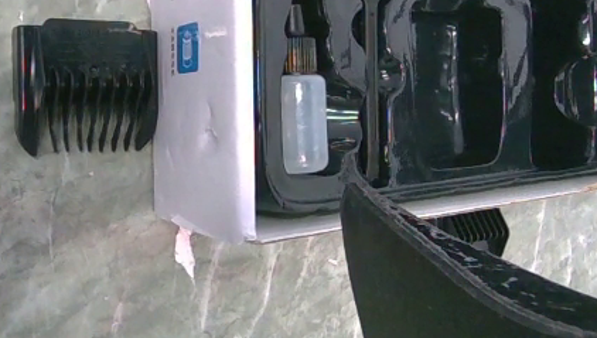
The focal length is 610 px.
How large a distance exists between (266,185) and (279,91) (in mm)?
29

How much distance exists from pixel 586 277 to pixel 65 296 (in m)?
0.324

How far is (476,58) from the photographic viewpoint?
0.255m

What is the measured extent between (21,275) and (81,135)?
51 millimetres

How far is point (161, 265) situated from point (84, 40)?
0.089m

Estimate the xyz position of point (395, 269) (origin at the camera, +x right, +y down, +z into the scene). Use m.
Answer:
(0.017, 0.018, 0.116)

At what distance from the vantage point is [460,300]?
3.58 inches

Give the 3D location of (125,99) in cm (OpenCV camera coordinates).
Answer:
(-5.9, -2.3, 20.0)

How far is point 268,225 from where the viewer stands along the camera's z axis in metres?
0.182

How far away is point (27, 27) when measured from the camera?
0.180 metres

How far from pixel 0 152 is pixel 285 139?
9.3cm

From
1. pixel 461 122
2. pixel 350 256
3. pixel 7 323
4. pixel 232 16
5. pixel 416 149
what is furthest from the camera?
pixel 461 122

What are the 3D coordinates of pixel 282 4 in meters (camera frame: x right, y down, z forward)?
(-0.005, -0.050, 0.186)

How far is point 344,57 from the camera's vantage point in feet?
0.671

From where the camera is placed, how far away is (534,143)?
0.282m

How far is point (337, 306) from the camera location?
0.934ft

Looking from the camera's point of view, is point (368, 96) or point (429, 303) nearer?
point (429, 303)

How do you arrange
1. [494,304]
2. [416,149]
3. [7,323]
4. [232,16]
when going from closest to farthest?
[494,304]
[232,16]
[7,323]
[416,149]

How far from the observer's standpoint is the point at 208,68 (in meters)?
0.181

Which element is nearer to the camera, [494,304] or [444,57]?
[494,304]

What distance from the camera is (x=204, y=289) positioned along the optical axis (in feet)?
0.788

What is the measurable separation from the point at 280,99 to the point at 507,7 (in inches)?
4.62
